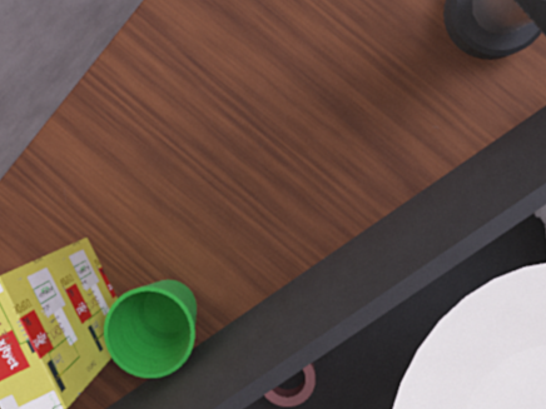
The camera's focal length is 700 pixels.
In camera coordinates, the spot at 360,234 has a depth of 0.60 meters.
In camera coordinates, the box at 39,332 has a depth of 0.45 meters.
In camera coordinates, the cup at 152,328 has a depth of 0.61 meters.
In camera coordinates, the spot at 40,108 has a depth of 1.08 meters.
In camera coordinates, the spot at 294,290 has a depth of 0.56 meters.
